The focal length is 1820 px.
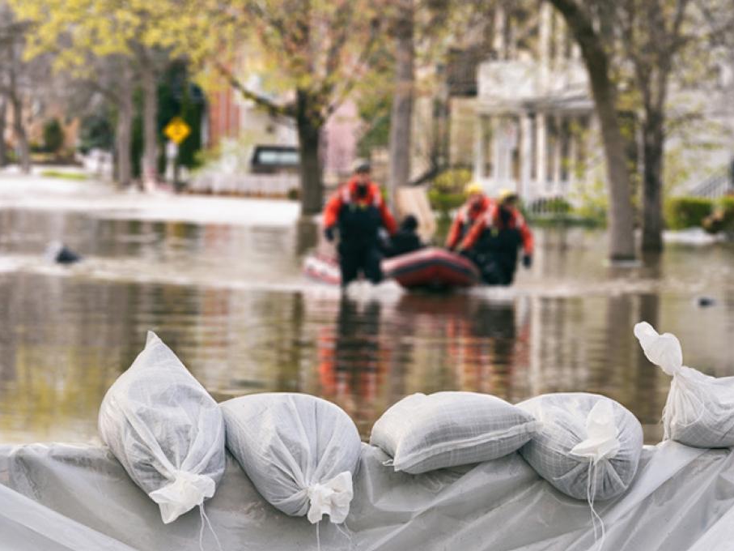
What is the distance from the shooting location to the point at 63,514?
5066 millimetres

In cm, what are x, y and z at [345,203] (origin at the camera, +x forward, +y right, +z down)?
(2091, -24, -82)

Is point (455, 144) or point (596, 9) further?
point (455, 144)

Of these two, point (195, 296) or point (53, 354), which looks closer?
point (53, 354)

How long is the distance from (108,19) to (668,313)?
1113 inches

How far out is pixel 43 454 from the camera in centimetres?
509

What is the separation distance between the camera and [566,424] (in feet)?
17.4

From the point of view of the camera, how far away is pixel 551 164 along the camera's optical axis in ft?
168

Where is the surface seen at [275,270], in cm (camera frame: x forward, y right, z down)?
(2547, -128, -7)

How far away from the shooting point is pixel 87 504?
16.6 feet

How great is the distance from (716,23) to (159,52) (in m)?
40.0

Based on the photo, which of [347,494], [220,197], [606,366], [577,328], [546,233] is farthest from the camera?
[220,197]

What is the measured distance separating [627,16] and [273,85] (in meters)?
17.3

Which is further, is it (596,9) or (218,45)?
(218,45)

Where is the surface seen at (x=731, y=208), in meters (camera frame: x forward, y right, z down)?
(38.19, 7.65, -1.40)

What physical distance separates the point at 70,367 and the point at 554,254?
19.2 m

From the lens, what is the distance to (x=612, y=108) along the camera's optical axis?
2906cm

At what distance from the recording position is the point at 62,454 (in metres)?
5.10

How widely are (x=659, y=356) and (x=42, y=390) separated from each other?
697 cm

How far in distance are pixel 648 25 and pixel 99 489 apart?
26.4 metres

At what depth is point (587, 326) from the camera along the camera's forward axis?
17.8 metres

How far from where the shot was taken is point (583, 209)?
40.5 m

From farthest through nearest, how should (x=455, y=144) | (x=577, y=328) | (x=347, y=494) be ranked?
(x=455, y=144)
(x=577, y=328)
(x=347, y=494)
